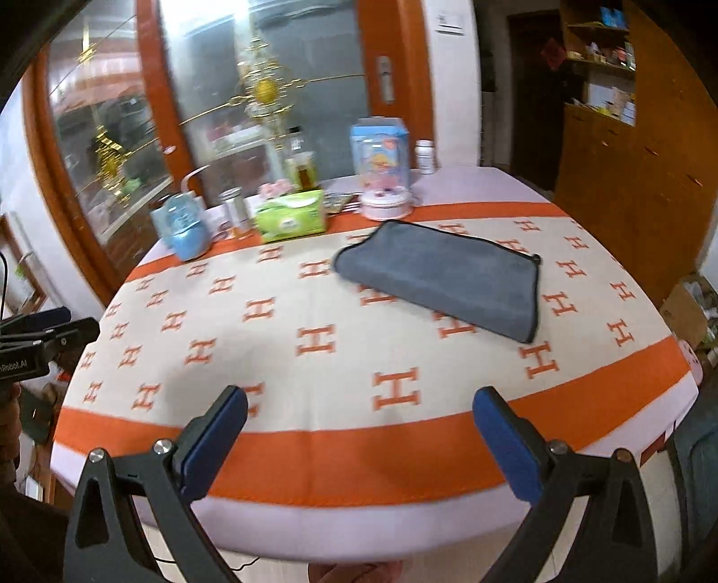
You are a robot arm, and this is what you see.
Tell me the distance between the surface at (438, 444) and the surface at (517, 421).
169 mm.

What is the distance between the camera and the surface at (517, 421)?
83 mm.

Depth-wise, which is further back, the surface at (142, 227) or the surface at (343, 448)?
The surface at (142, 227).

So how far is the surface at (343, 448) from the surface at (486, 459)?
137 mm.

